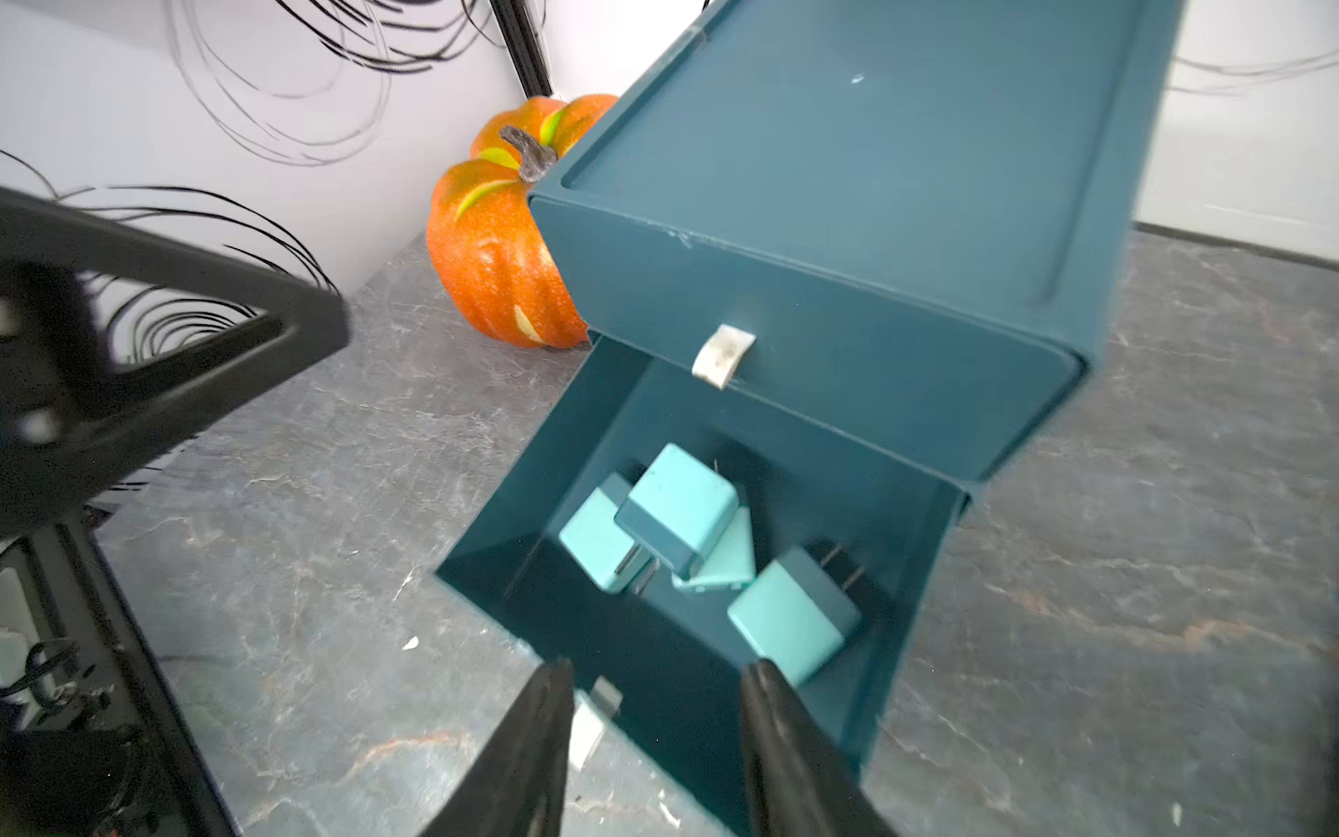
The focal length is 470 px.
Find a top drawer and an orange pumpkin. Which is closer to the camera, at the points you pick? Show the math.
Top drawer: pixel (858, 181), depth ≈ 15.4 cm
Orange pumpkin: pixel (495, 266), depth ≈ 35.6 cm
Comparison: 15.4 < 35.6
Answer: top drawer
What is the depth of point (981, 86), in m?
0.16
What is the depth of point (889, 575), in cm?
22.3
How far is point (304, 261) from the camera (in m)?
0.57
